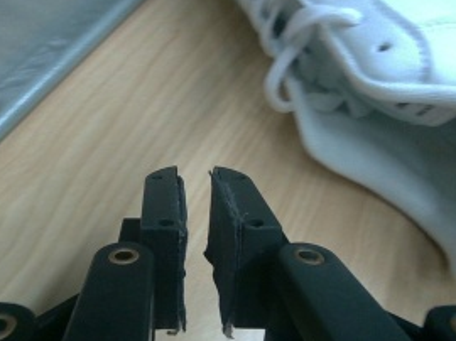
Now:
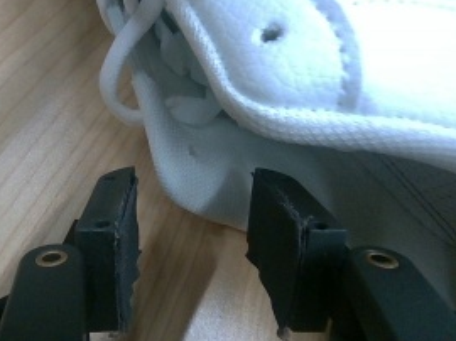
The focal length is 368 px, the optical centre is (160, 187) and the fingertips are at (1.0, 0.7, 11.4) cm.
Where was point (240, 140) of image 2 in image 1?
[352, 125]
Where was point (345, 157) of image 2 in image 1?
[434, 135]
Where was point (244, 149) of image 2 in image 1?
[354, 130]
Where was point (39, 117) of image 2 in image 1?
[214, 110]
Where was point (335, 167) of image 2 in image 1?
[430, 148]
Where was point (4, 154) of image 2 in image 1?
[195, 131]
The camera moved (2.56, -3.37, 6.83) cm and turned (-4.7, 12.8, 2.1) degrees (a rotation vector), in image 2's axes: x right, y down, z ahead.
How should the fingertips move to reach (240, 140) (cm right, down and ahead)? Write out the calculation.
Match in image 1: (352, 125)
Lens distortion: small
Without the rotation = (352, 125) rotated by (4.7, -12.8, -2.1) degrees = (256, 95)
Disparity in y = 95 − 140 = -45 px
Pixels from centre = 95 − 187 = -92 px
Depth = (focal length × move down − pixels from centre × move ahead) / disparity = (368 × (-3.37) − (-92) × 6.83) / (-45) = (-1240.16 − (-628.36)) / (-45) = -611.8 / (-45) = 13.6 cm
Right of the camera = (x − centre x) × depth / focal length = (240 − 160) × 13.6 / 368 = 3.0 cm
Down from the camera = (y − centre y) × depth / focal length = (140 − 187) × 13.6 / 368 = -1.7 cm
Offset = (right, down, depth) − fingertips = (3.0, -1.7, 13.6) − (1.0, 0.7, 11.4) = (2.0, -2.4, 2.2) cm
Between the fingers? no
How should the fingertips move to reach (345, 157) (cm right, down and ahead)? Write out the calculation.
Match in image 1: (434, 135)
Lens distortion: small
Without the rotation = (434, 135) rotated by (4.7, -12.8, -2.1) degrees = (323, 105)
Disparity in y = 105 − 157 = -52 px
Pixels from centre = 105 − 187 = -82 px
Depth = (focal length × move down − pixels from centre × move ahead) / disparity = (368 × (-3.37) − (-82) × 6.83) / (-52) = (-1240.16 − (-560.06)) / (-52) = -680.1 / (-52) = 13.1 cm
Right of the camera = (x − centre x) × depth / focal length = (345 − 160) × 13.1 / 368 = 6.6 cm
Down from the camera = (y − centre y) × depth / focal length = (157 − 187) × 13.1 / 368 = -1.1 cm
Offset = (right, down, depth) − fingertips = (6.6, -1.1, 13.1) − (1.0, 0.7, 11.4) = (5.6, -1.8, 1.7) cm
Between the fingers? no
